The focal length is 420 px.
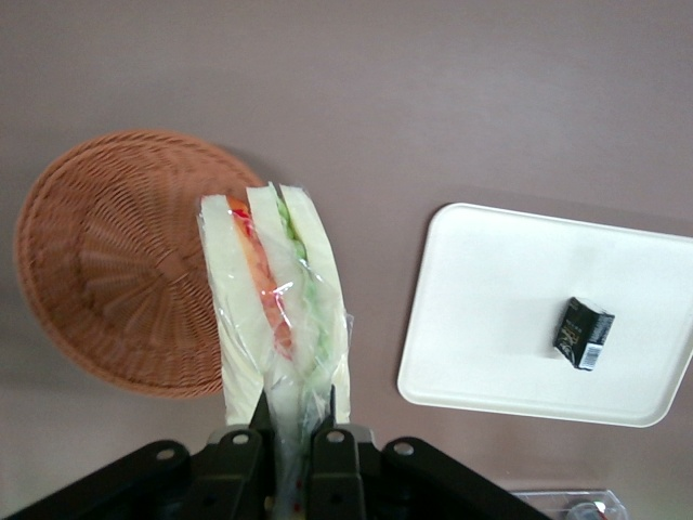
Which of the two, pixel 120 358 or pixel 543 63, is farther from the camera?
pixel 120 358

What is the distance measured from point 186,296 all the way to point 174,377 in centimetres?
9.7

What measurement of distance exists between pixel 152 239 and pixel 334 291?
380 mm

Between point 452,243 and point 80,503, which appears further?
point 452,243

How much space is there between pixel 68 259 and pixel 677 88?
0.700 m

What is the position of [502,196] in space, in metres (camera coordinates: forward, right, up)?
(0.487, 0.178, 0.080)

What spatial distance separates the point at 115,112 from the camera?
44.4 cm

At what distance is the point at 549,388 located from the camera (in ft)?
1.847

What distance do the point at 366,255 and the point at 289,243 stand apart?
337 millimetres

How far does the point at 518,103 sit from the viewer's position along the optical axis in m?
0.458

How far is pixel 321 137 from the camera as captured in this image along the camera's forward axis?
46.0 cm

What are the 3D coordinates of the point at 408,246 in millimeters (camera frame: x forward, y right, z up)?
(500, 70, 23)

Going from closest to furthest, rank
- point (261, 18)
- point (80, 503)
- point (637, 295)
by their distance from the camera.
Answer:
point (80, 503) → point (261, 18) → point (637, 295)

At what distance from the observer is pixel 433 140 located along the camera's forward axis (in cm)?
46.5

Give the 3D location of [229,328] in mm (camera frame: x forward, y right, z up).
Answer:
(152, -44, -23)

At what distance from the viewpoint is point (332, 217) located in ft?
1.594

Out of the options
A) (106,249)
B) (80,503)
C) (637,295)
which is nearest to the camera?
(80,503)

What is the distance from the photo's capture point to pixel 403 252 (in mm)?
502

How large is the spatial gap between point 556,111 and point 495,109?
0.224ft

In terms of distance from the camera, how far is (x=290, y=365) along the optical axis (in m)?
0.142

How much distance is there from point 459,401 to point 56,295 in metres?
0.504

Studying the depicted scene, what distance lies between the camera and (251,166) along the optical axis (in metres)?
0.465
